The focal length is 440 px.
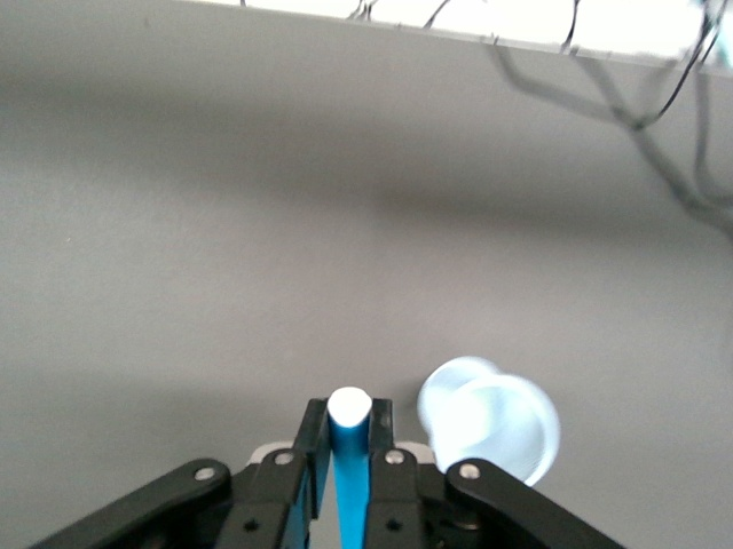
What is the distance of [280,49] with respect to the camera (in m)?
0.448

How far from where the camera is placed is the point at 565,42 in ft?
1.510

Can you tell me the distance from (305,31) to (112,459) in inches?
18.06

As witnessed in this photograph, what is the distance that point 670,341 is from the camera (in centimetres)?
43.1

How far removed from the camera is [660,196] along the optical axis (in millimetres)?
442

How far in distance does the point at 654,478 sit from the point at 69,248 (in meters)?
0.606

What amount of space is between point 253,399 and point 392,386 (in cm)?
13.2

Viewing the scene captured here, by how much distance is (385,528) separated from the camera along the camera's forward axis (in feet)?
0.282

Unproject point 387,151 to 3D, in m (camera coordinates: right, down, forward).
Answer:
(0.018, -0.124, 0.440)

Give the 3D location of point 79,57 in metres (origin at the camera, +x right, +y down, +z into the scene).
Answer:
(-0.292, -0.220, 0.442)

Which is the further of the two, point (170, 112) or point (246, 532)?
point (170, 112)

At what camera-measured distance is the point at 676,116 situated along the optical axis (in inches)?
17.68

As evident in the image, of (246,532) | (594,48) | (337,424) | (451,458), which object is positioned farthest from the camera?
(594,48)

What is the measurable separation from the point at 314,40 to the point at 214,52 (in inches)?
4.00

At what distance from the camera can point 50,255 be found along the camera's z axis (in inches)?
16.70

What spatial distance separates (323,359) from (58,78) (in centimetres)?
38.6

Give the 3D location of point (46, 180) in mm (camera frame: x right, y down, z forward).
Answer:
(-317, -94, 430)

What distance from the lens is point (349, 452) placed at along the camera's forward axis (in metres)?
0.144

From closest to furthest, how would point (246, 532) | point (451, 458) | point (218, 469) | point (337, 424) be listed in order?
1. point (246, 532)
2. point (218, 469)
3. point (337, 424)
4. point (451, 458)

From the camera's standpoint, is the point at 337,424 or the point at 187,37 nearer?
the point at 337,424

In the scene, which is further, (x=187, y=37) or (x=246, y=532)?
(x=187, y=37)

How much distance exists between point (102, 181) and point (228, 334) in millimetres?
196

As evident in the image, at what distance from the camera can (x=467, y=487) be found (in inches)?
4.11
